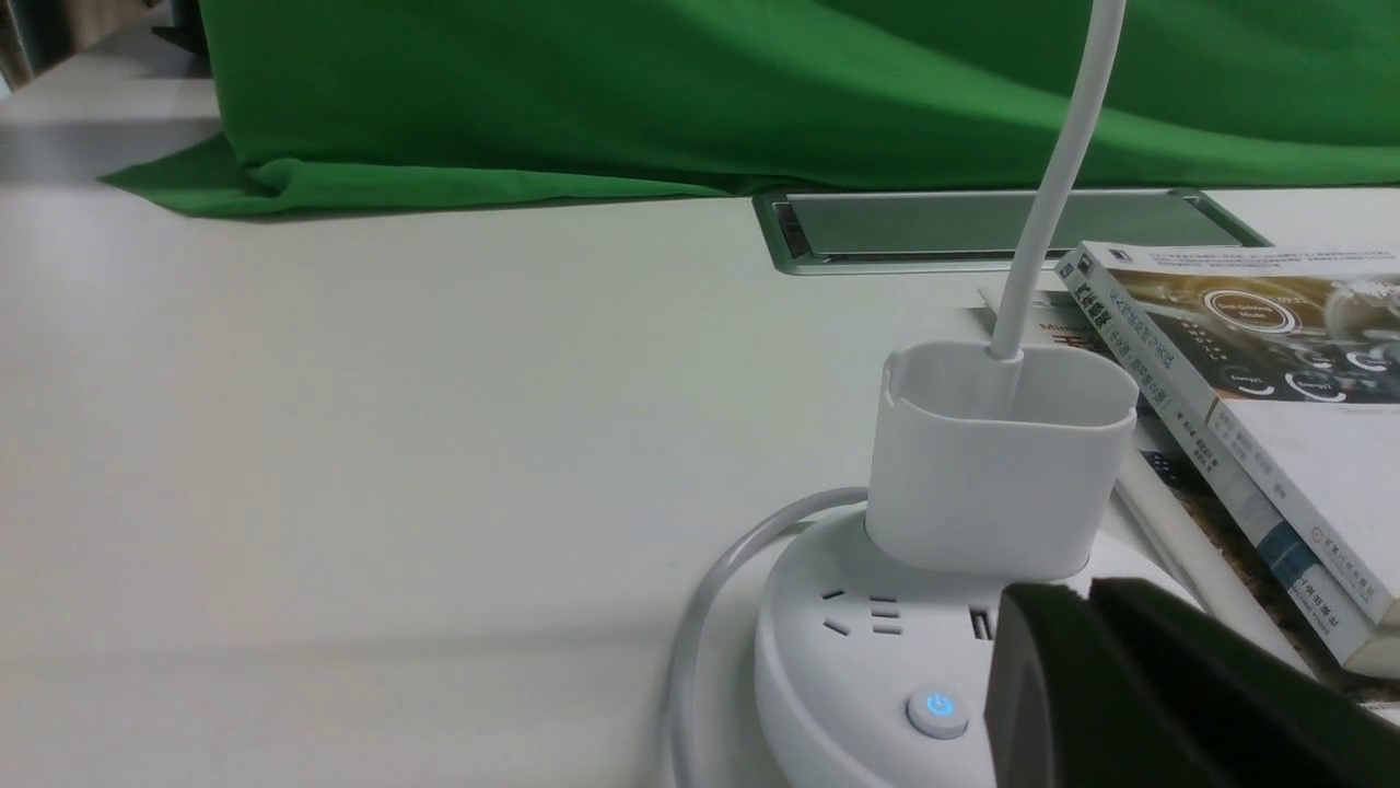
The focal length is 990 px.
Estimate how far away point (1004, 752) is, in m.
0.11
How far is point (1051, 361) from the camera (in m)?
0.30
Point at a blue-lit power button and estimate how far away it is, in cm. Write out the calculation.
Pixel: (935, 709)
Endpoints: (907, 711), (965, 711)
Size in the image = 965 − 907 = 58 px
Physical size ≈ 1.5 cm
Depth = focal length × physical size / size in the image = 990 × 1.5 / 58 = 25.6 cm
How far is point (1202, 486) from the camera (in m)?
0.38
